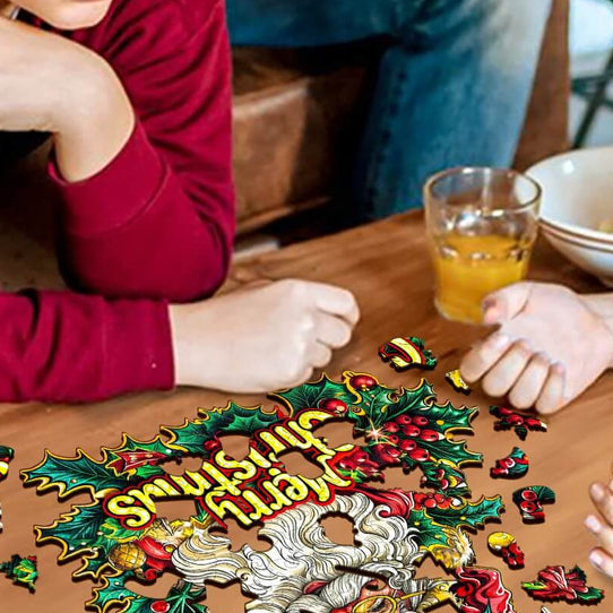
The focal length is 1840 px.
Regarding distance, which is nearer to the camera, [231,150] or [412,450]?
[412,450]

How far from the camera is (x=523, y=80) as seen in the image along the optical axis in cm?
231

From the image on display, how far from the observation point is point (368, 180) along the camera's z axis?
2295 millimetres

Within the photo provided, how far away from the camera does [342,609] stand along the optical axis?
121 cm

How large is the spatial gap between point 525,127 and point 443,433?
3.94 feet

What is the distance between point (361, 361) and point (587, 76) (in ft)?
6.58

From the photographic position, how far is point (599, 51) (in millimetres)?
3626

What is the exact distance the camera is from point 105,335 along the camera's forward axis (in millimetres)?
1484

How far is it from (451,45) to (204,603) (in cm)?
117

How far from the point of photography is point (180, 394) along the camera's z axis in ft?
4.88

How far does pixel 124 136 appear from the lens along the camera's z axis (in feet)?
5.20

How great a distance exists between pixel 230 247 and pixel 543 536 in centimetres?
58

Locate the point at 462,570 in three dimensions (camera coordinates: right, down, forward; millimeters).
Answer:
(105, 177, 1239)

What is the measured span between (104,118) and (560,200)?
477 mm

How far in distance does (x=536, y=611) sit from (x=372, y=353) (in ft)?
1.30

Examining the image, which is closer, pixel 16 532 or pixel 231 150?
pixel 16 532

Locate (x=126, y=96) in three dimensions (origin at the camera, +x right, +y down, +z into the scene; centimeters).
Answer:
(-15, -18, 158)

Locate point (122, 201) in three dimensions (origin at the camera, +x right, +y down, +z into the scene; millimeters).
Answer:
(-161, -92, 1614)

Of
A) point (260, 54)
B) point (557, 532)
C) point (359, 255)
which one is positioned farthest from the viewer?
point (260, 54)

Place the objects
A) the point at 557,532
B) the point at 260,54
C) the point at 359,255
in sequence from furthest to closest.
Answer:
the point at 260,54
the point at 359,255
the point at 557,532

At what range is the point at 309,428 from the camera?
1.42 m

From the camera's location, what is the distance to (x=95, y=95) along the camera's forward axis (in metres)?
1.53

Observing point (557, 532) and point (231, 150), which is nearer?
point (557, 532)
